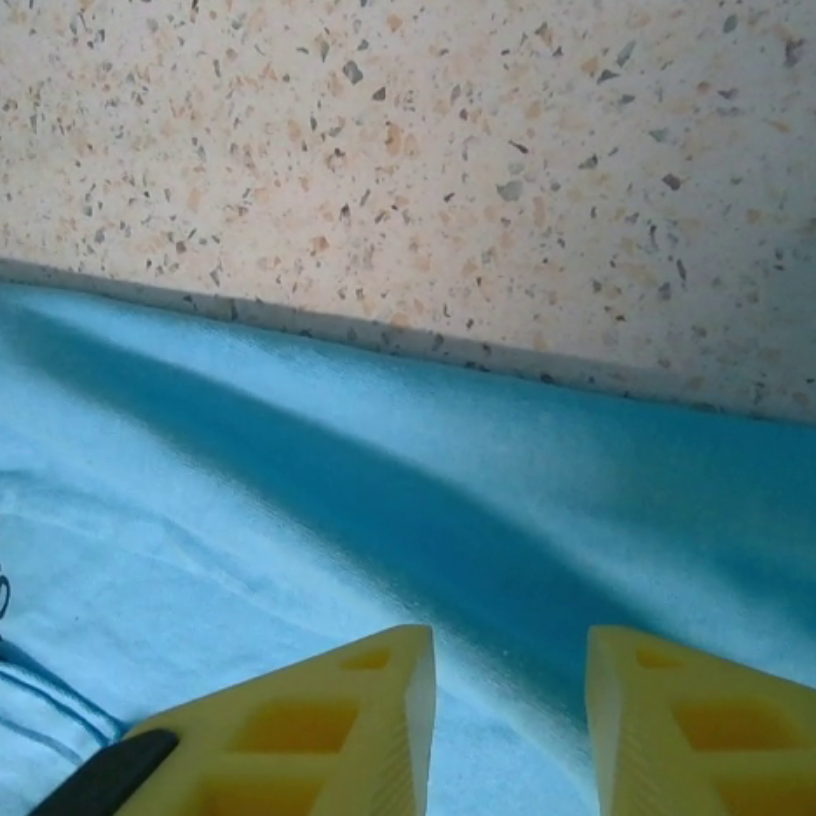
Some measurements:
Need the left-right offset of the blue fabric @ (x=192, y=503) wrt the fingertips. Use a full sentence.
I need to move sideways to line up with the blue fabric, and the move is 2.7 inches left.
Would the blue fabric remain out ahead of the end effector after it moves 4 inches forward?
No
